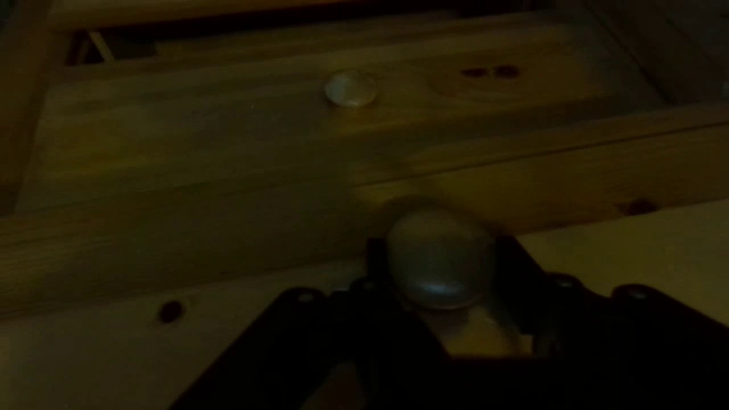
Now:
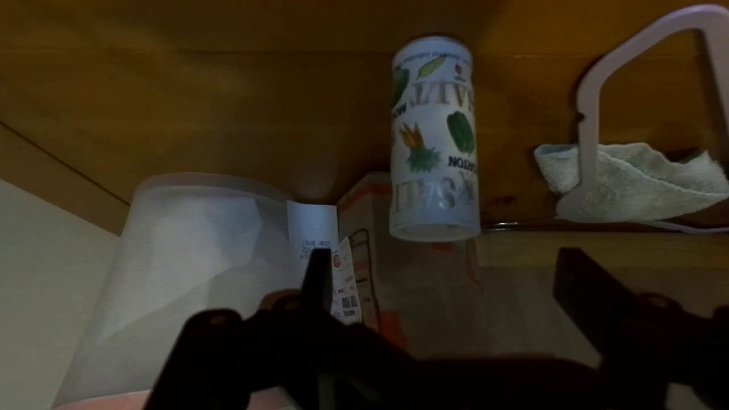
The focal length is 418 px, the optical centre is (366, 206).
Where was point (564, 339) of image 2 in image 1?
out of view
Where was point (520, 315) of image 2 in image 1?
out of view
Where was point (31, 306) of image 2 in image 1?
out of view
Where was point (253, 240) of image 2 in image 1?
out of view
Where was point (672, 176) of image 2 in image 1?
out of view
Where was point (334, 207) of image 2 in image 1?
out of view
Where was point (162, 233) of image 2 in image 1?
out of view
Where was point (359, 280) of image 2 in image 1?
out of view
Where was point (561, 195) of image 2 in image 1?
out of view
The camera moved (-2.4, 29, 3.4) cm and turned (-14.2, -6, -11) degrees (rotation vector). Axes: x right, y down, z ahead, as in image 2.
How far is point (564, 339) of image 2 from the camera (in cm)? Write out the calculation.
Same point in image 1: out of view, so can't triangulate
Depth by eye ≈ 45.3 cm
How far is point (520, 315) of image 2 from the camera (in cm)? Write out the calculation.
Same point in image 1: out of view, so can't triangulate
Depth by eye ≈ 46.0 cm
